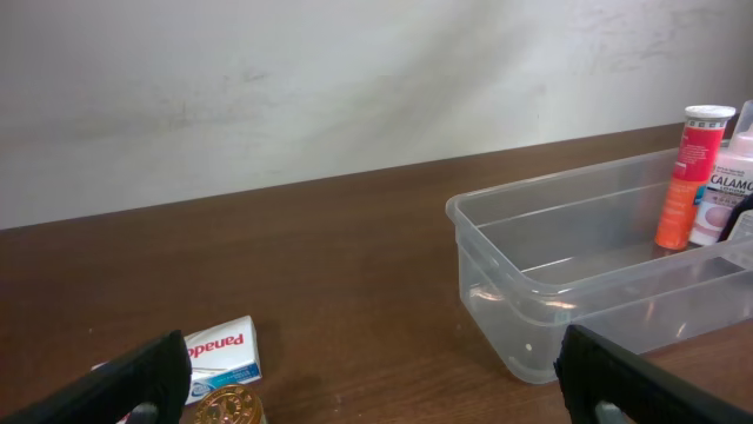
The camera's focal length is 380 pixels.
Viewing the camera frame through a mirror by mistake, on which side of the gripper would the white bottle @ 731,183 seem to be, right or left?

left

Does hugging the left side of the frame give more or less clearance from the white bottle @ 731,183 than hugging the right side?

more

